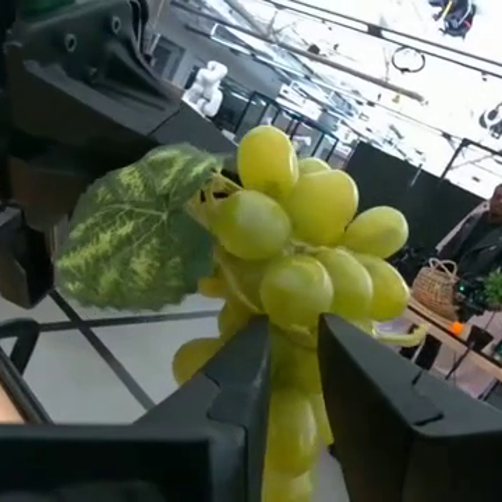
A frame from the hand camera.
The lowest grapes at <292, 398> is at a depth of 112 mm.
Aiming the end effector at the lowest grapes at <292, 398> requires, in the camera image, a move down.
